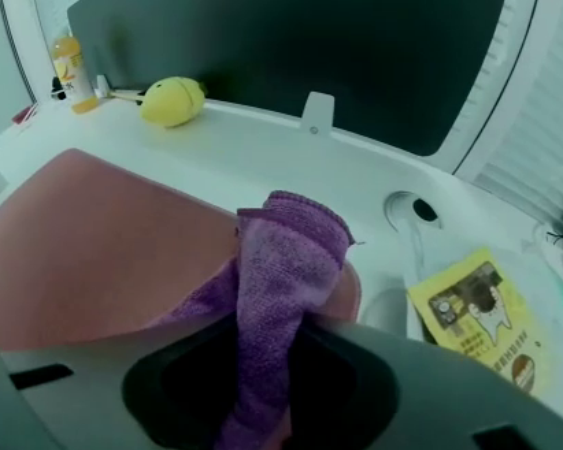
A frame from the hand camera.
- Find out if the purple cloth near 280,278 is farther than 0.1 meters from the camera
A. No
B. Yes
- A. No
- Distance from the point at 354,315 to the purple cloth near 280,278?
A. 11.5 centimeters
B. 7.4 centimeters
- B. 7.4 centimeters
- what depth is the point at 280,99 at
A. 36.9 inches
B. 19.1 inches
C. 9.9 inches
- C. 9.9 inches
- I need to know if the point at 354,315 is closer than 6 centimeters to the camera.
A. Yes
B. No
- B. No
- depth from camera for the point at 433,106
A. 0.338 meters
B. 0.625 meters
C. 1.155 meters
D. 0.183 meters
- D. 0.183 meters
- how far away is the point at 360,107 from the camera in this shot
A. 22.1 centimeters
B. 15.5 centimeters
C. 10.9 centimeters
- A. 22.1 centimeters
